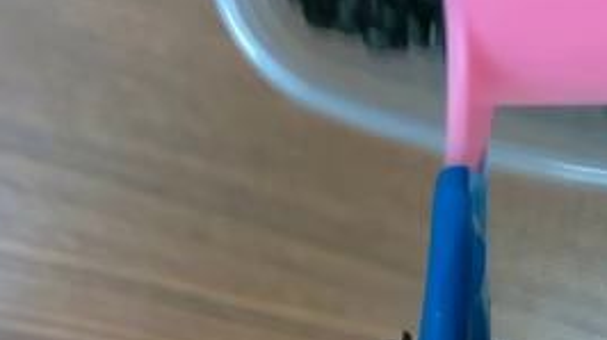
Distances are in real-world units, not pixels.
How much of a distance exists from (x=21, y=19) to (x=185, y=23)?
0.053m

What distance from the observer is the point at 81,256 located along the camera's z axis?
28.9cm

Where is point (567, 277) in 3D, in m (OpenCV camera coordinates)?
(0.098, 0.040, 0.266)

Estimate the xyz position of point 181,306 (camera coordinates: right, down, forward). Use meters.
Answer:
(-0.043, 0.050, 0.291)

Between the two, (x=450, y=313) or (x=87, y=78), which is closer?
(x=450, y=313)

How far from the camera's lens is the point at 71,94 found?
267 millimetres

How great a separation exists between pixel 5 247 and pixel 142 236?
4.9 centimetres

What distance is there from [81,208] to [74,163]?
0.017m

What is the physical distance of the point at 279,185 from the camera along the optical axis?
0.268 meters

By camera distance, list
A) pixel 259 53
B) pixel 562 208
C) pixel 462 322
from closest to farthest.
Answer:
pixel 462 322 → pixel 259 53 → pixel 562 208

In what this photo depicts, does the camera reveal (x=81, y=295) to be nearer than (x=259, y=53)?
No

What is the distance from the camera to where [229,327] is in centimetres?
29.2

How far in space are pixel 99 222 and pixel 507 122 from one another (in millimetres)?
159

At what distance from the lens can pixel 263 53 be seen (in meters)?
0.175

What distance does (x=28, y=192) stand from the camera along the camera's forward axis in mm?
283

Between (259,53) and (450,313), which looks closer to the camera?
(450,313)

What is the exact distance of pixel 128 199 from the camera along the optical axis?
0.278m

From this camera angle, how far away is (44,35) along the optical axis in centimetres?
26.1

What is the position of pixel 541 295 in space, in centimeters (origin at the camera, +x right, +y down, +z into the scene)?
(8.9, 4.7, 27.0)

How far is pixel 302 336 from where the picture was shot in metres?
0.289

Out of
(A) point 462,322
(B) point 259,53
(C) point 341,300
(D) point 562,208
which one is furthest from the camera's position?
(C) point 341,300

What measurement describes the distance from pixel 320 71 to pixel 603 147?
7.5cm
